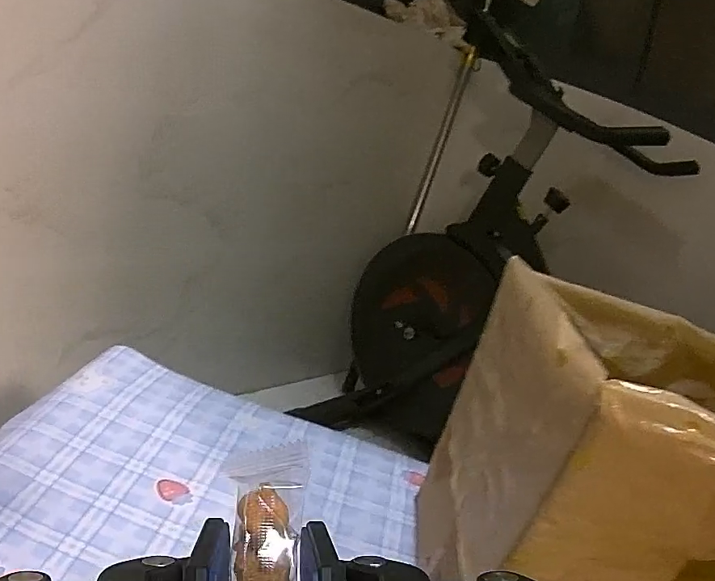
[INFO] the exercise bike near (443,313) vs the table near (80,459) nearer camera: The table.
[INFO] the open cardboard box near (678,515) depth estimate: 0.26 m.
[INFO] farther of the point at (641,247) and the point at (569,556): The point at (641,247).
